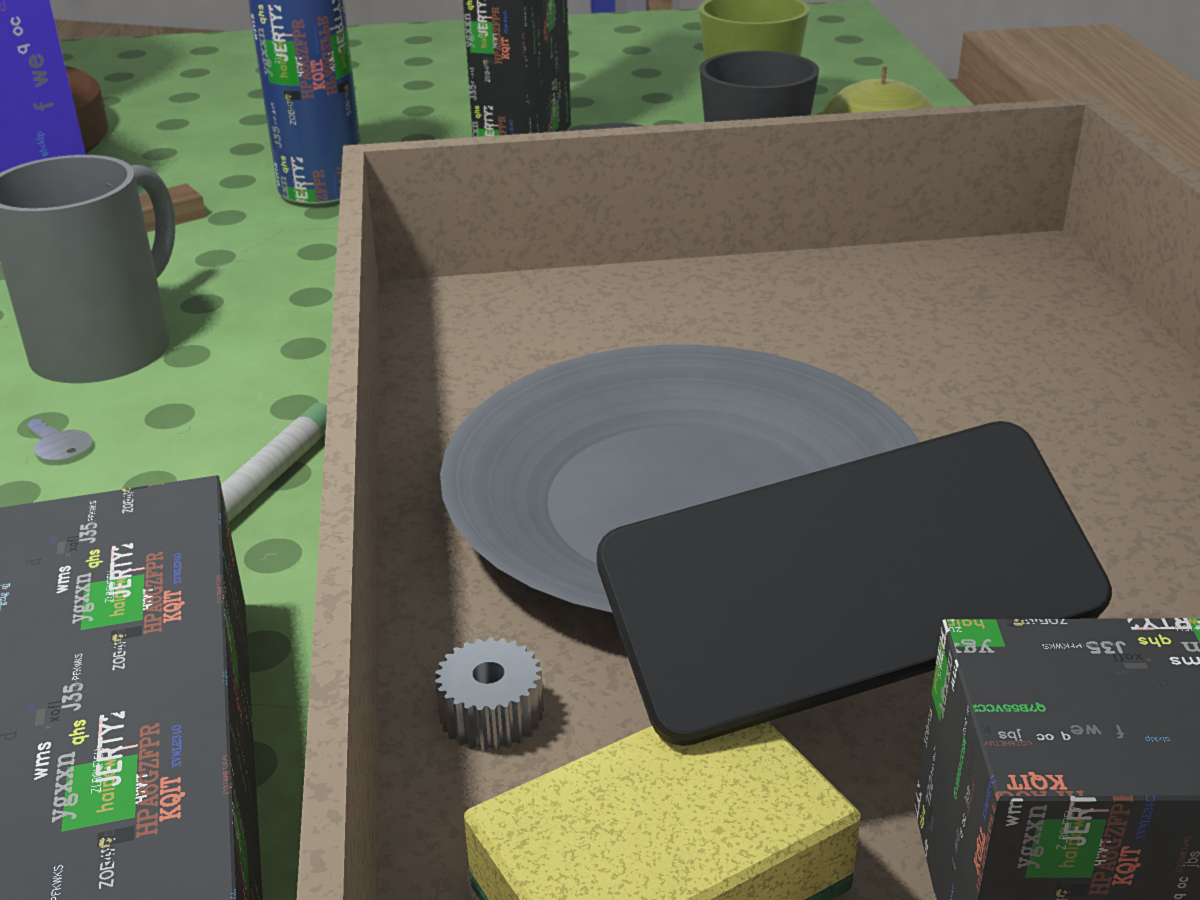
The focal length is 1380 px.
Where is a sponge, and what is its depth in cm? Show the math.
Location: (669, 826)
Edge pixels: (467, 811), (857, 811)
Size in the image = 857 - 467 = 390 px
Actual size: about 10.8 cm
Distance = focal length * actual size / size in the image = 1380 * 10.8 / 390 = 38.2 cm
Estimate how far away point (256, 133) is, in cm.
93.2
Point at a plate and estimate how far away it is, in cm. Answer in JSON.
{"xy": [642, 449], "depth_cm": 58.5}
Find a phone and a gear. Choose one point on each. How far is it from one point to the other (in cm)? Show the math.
Phone: pixel (841, 578), depth: about 42.0 cm
Gear: pixel (490, 694), depth: about 44.1 cm
Gap across the image: about 11.5 cm
Depth gap = 44.1 - 42.0 = 2.1 cm
Distance = sqrt(gap across the image^2 + depth gap^2) = sqrt(11.5^2 + 2.1^2) = 11.7 cm
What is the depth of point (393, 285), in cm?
72.9
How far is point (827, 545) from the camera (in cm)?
42.6
